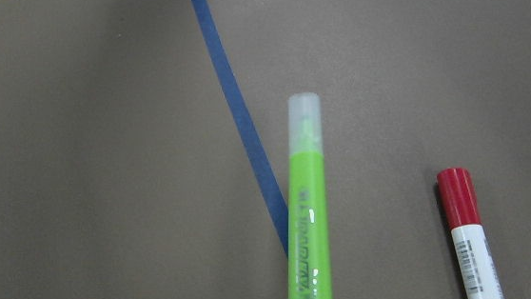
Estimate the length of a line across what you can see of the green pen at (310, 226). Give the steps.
True size ≈ 1.5 cm
Endpoints: (288, 226), (326, 226)
Apparent size = 326 − 288 = 38 px
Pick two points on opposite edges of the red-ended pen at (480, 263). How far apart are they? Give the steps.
True size ≈ 1.5 cm
Endpoints: (461, 269), (492, 261)
Apparent size = √((492 − 461)² + (269 − 261)²) = 32 px
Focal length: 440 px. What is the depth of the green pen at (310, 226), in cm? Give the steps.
Depth = focal length × true size / apparent size = 440 × 1.5 / 38 = 17.4 cm
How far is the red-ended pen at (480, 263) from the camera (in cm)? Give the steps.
Depth = focal length × true size / apparent size = 440 × 1.5 / 32 = 20.6 cm
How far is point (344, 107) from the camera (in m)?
0.270
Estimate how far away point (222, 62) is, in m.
0.292
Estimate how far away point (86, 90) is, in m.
0.287
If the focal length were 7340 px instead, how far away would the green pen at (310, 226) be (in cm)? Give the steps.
Depth = focal length × true size / apparent size = 7340 × 1.5 / 38 = 289.7 cm
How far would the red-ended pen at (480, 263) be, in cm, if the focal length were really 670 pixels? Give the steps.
Depth = focal length × true size / apparent size = 670 × 1.5 / 32 = 31.4 cm
